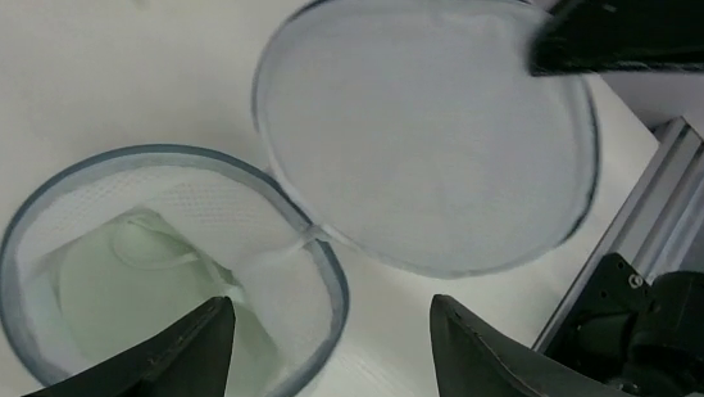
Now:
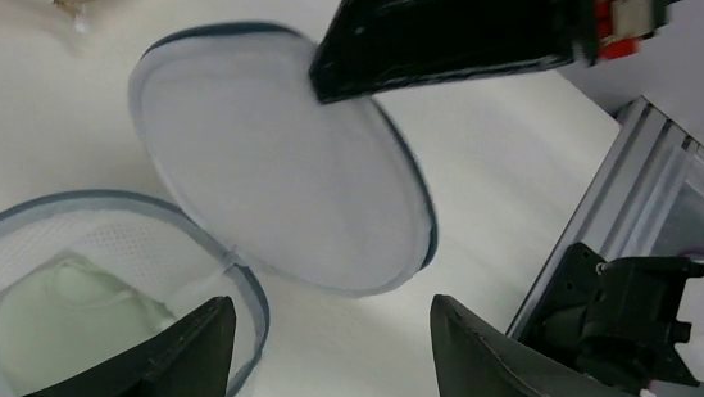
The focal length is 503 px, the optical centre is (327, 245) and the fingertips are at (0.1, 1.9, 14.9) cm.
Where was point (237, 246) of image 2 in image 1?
[324, 219]
